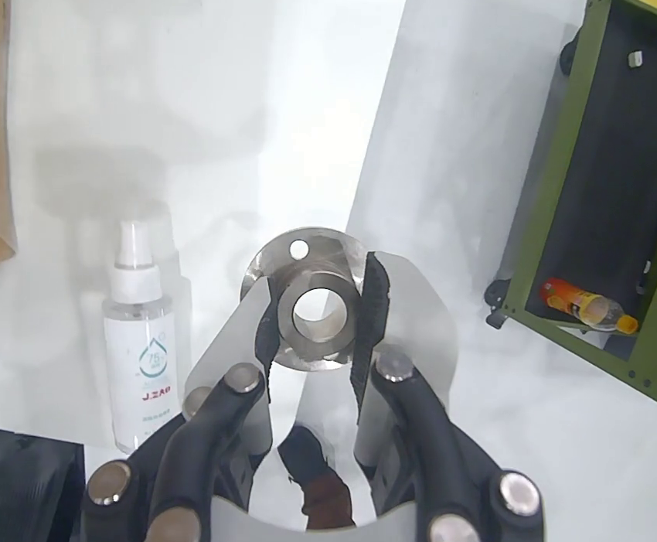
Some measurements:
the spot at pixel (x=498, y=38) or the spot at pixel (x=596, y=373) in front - The spot at pixel (x=498, y=38)
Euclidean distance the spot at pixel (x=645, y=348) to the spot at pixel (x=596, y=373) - 0.64 meters
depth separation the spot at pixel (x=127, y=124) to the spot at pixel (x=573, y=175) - 0.55 meters
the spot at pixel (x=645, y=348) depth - 0.51 meters
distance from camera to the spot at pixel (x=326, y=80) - 0.22 meters
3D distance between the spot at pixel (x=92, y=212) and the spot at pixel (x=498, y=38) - 0.90 meters
